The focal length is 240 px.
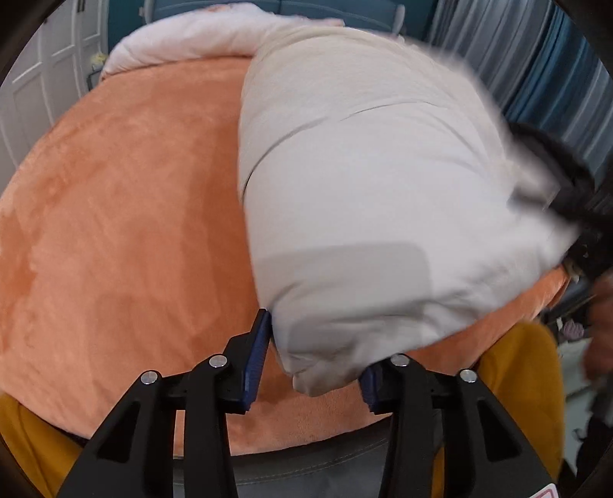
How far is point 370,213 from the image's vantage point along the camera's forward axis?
0.084 metres

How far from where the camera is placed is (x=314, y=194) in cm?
9.4

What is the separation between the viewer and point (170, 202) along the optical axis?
0.725 ft

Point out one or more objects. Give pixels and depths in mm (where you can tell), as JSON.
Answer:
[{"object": "large white garment", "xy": [363, 199], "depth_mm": 86}, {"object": "yellow sheet", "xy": [517, 363]}, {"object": "orange bed cover", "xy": [115, 230], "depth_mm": 187}, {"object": "pink-white duvet", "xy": [191, 41]}]

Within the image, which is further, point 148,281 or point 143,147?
point 143,147

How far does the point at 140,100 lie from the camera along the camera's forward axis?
355mm

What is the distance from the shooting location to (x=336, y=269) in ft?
0.278

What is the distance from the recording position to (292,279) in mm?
95

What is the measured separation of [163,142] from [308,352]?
0.351 metres

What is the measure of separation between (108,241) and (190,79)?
0.547 meters

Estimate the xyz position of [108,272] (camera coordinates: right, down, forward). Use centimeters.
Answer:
(-18.4, 1.4, 16.3)

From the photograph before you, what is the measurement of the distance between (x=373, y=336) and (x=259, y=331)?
1.83 inches

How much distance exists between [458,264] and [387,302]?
0.100 ft

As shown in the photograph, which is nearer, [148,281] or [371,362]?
[371,362]

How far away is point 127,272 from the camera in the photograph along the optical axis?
0.168 meters

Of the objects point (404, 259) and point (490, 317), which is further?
point (490, 317)

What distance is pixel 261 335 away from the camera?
0.094 meters

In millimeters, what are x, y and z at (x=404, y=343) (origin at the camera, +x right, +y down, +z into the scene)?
(36, 31, 79)
